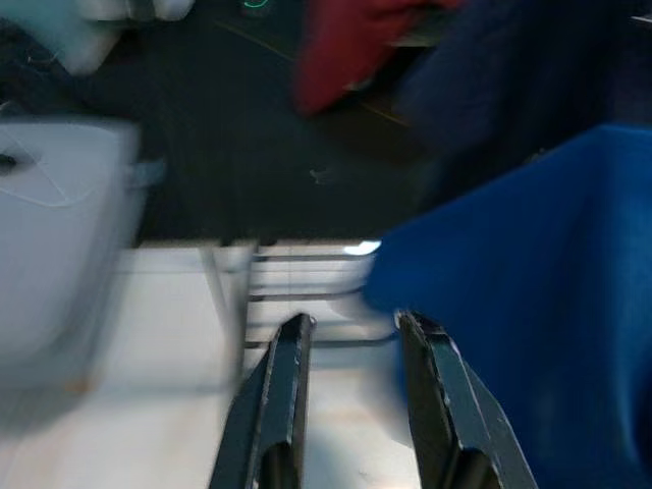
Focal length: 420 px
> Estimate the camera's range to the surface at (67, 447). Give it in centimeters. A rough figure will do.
~81 cm
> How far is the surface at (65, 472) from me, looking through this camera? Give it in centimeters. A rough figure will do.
~79 cm
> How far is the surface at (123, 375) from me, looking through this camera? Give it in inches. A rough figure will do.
~35 in
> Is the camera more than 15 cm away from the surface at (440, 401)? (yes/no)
no
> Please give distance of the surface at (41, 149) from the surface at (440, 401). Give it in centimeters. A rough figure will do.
~97 cm
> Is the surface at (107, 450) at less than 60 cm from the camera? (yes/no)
no
